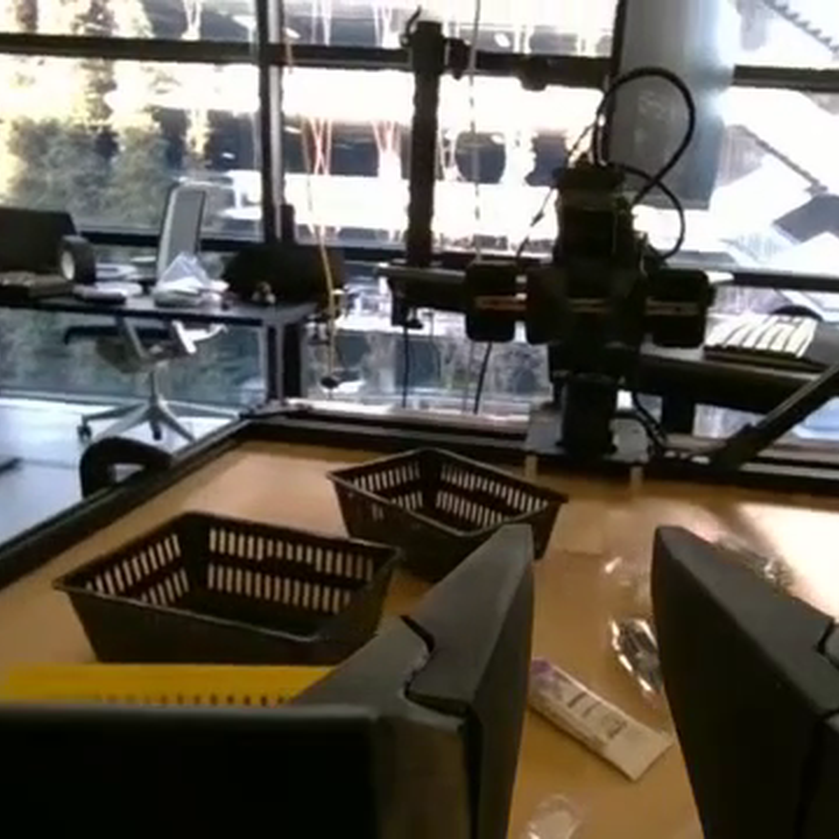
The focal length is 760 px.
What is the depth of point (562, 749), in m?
0.370
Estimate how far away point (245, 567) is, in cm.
47.8
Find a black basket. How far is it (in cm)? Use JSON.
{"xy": [224, 590], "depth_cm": 48.3}
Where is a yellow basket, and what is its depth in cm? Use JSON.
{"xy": [189, 686], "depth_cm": 32.3}
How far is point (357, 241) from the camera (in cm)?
303.7
